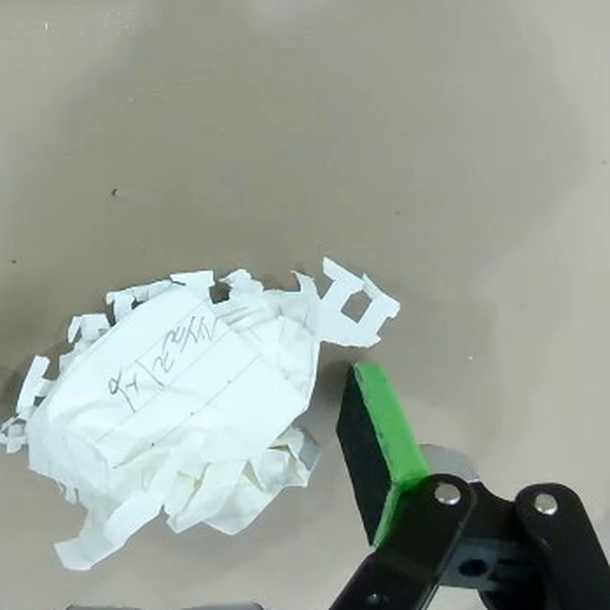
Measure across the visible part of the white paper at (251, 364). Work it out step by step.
Real size: about 7.8 cm
Opposite edges: (57, 482), (377, 289)
Apparent size = sqrt((377 - 57)^2 + (482 - 289)^2) = 374 px
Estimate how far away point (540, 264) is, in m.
0.135
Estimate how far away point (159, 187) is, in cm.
12.3
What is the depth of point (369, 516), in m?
0.112
